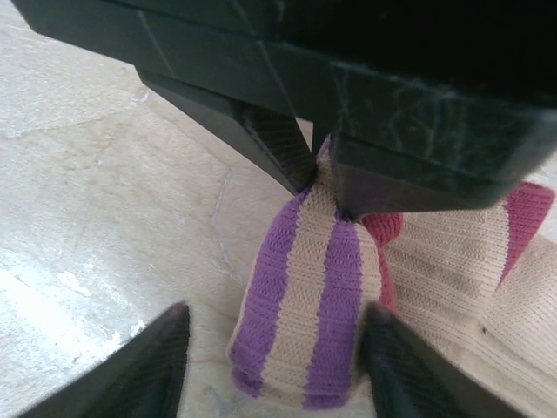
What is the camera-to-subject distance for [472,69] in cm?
2.8

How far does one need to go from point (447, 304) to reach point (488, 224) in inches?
1.20

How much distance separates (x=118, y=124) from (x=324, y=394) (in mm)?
116

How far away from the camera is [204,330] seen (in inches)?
4.75

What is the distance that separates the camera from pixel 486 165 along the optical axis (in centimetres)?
3.2

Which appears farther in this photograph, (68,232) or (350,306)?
(68,232)

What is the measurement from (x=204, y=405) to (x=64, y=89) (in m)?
0.13

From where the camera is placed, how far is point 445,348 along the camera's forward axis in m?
0.11

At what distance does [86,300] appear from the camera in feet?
0.38

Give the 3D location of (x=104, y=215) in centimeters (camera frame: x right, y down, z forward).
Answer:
(-6.2, 0.3, 12.3)

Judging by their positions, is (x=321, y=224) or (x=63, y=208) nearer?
(x=321, y=224)

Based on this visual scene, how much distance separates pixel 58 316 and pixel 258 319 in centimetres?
7.6

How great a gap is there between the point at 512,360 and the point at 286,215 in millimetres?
99

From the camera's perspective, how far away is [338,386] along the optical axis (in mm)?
83

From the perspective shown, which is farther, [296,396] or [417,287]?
[417,287]

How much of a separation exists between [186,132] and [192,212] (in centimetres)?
3.2

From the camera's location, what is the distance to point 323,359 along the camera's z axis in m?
0.08

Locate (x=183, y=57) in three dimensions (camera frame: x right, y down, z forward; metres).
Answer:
(-0.011, -0.017, 0.040)

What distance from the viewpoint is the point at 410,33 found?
0.03m

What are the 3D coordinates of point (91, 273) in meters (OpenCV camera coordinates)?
(-0.064, 0.023, 0.119)

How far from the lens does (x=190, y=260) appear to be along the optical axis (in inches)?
4.90
